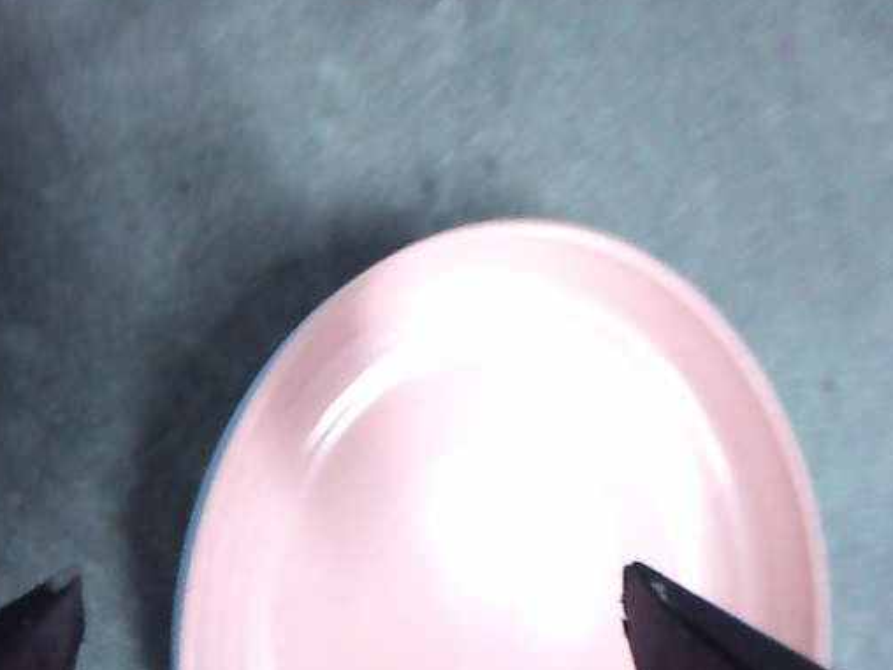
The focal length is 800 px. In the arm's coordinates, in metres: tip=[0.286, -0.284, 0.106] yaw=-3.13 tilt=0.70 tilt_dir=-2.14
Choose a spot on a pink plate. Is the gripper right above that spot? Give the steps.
Pink plate: at (514, 412)
Where the gripper would land: (235, 586)
Offset right in the image ≈ 0.085 m
Offset up in the image ≈ 0.048 m
Image right, in the arm's axes = (cos(yaw), sin(yaw)) = (cos(-3.13), sin(-3.13)) = (-1.000, -0.012)
Image up, in the arm's axes = (-sin(yaw), cos(yaw)) = (0.012, -1.000)
Move = offset right × image right + offset up × image up = 0.085 × (-1.000, -0.012) + 0.048 × (0.012, -1.000) = (-0.084, -0.049) m
Goal = tip + move = (0.286, -0.284) + (-0.084, -0.049) = (0.202, -0.333) m
Distance to move = √((-0.084)² + (-0.049)²) = 0.097 m
Lined up (within 0.02 m)? 0.097 ≥ 0.02, so no
